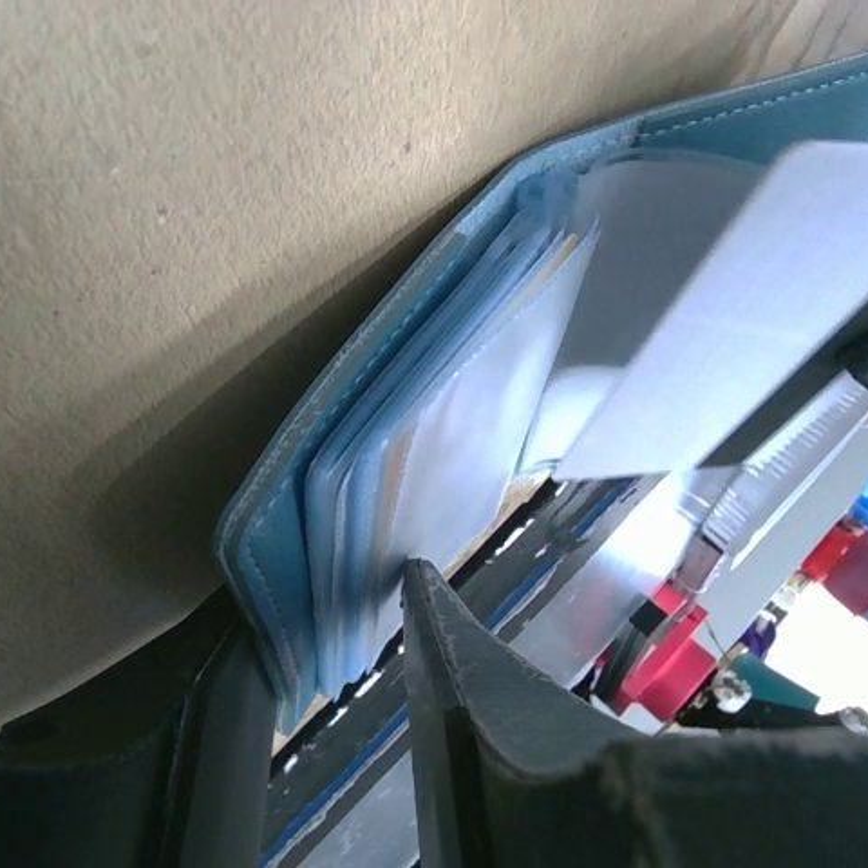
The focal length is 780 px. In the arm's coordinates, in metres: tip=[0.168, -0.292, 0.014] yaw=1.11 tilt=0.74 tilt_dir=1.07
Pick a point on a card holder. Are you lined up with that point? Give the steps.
Card holder: at (834, 100)
Where the gripper would land if lowered straight down: (339, 568)
Gap right in the image ≈ 0.106 m
Gap up in the image ≈ 0.064 m
Image right, in the arm's axes = (cos(yaw), sin(yaw)) = (cos(1.11), sin(1.11)) = (0.445, 0.896)
Image up, in the arm's axes = (-sin(yaw), cos(yaw)) = (-0.896, 0.445)
Move = gap right * image right + gap up * image up = 0.106 * (0.445, 0.896) + 0.064 * (-0.896, 0.445) = (-0.010, 0.123) m
Target = tip + move = (0.168, -0.292) + (-0.010, 0.123) = (0.158, -0.169) m
Distance to move = sqrt((-0.010)^2 + 0.123^2) = 0.123 m
Lined up (within 0.02 m)? 0.123 >= 0.02, so no
